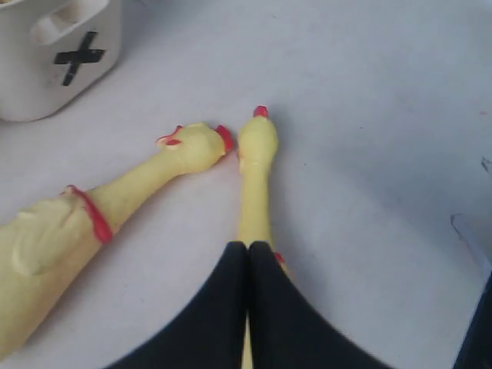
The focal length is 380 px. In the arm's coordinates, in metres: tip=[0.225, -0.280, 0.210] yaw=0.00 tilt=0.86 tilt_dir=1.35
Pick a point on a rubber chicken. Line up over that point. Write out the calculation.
Rubber chicken: at (55, 236)
Going straight down, the gripper lands at: (181, 325)
Offset right in the picture ≈ -0.092 m
Offset up in the picture ≈ 0.048 m
Picture right, in the arm's axes = (cos(yaw), sin(yaw)) = (cos(0.00), sin(0.00)) = (1.000, 0.000)
Picture up, in the arm's axes = (-sin(yaw), cos(yaw)) = (0.000, 1.000)
Move = offset right × picture right + offset up × picture up = -0.092 × (1.000, 0.000) + 0.048 × (0.000, 1.000) = (-0.092, 0.048) m
Target = tip + move = (0.225, -0.280) + (-0.092, 0.048) = (0.133, -0.232) m
Length of the move = √((-0.092)² + 0.048²) = 0.104 m
Lined up already (within 0.02 m)? 0.104 ≥ 0.02, so no
